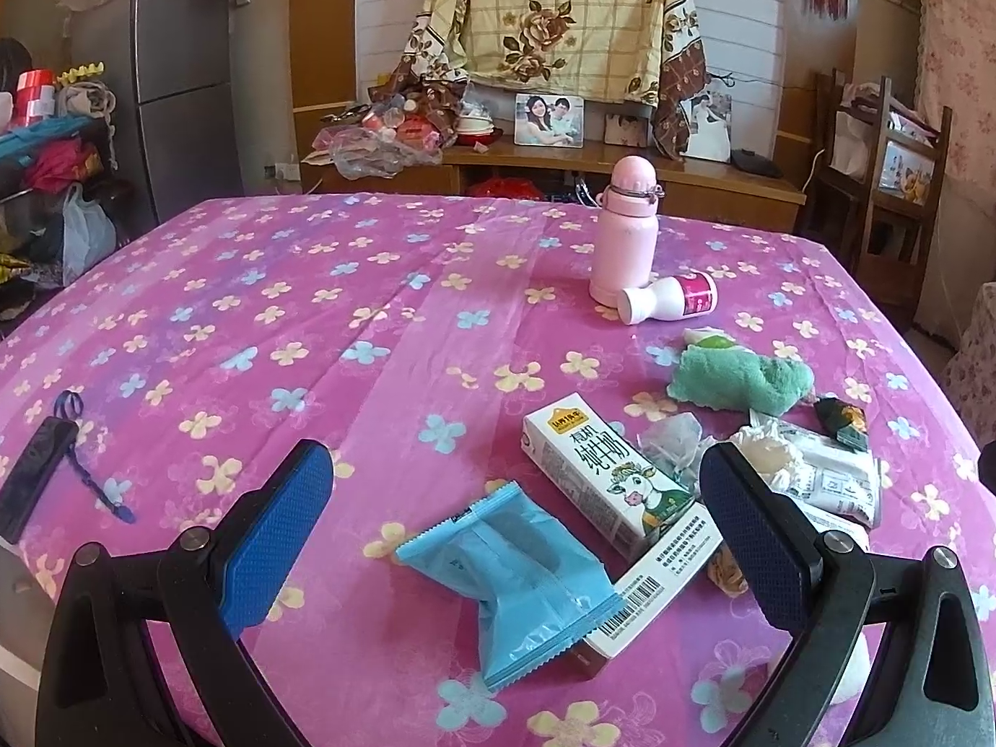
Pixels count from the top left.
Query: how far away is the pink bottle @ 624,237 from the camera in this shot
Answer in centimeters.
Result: I'd say 45 centimeters.
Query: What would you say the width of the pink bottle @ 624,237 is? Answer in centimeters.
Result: It's about 7 centimeters across.
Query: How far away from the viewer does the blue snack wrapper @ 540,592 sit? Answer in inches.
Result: About 7 inches.
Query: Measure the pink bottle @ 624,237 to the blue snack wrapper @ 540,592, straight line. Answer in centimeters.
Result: Around 37 centimeters.
